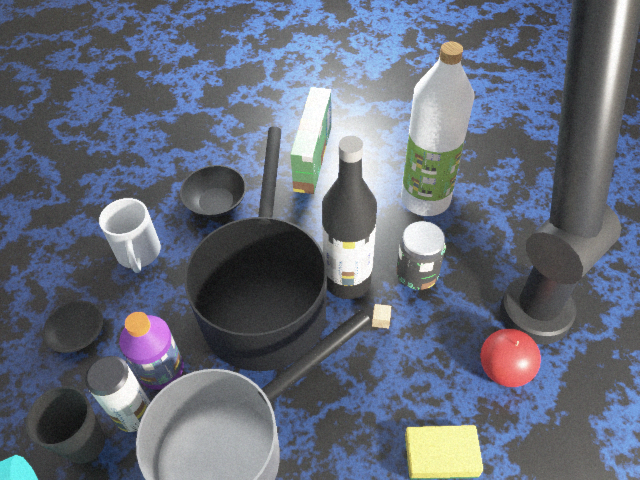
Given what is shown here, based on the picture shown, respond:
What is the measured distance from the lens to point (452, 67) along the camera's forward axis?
0.86 meters

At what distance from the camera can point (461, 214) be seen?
3.525 feet

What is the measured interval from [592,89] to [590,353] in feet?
1.48

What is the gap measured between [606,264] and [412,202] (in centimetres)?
32.7

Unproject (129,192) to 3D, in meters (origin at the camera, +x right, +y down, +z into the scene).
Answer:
(-0.343, -0.086, 1.121)

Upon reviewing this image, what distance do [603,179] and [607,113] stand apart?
0.300 feet

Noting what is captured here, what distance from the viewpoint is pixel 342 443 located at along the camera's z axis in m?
0.84

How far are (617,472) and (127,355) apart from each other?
2.165 ft

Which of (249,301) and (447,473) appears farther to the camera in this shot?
(249,301)

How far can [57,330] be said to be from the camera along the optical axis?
3.115ft

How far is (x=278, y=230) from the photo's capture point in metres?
0.95

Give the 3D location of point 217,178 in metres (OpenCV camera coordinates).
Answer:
(-0.184, -0.111, 1.117)

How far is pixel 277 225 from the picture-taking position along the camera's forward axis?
0.94m

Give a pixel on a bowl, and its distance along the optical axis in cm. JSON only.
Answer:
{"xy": [73, 326], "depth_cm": 95.4}

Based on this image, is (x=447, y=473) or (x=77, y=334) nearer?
(x=447, y=473)

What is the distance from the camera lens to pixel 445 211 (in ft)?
3.54

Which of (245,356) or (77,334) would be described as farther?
(77,334)

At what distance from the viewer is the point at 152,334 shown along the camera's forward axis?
32.15 inches
